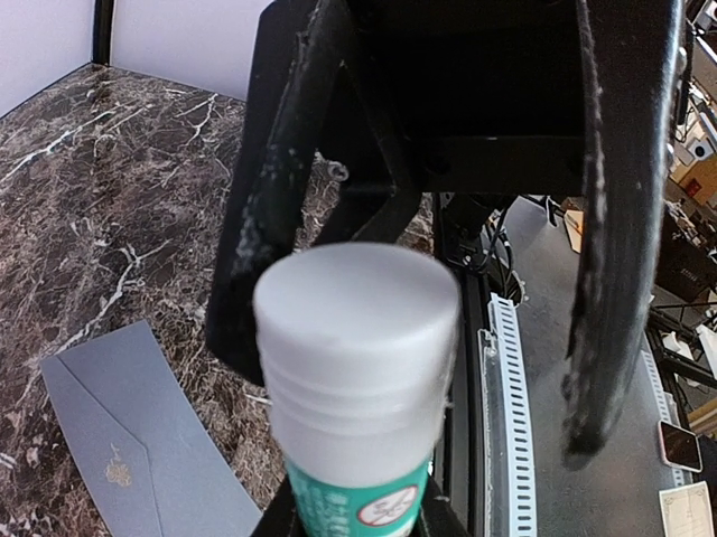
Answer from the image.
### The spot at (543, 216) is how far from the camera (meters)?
I'd say 0.728 meters.

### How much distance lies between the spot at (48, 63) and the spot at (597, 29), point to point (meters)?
0.808 meters

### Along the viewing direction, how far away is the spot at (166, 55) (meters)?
About 0.631 meters.

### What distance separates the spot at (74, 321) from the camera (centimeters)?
Roughly 28.4 centimeters from the viewpoint.

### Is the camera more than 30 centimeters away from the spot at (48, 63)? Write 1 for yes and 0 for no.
1

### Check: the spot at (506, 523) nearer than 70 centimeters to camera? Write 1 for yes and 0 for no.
1

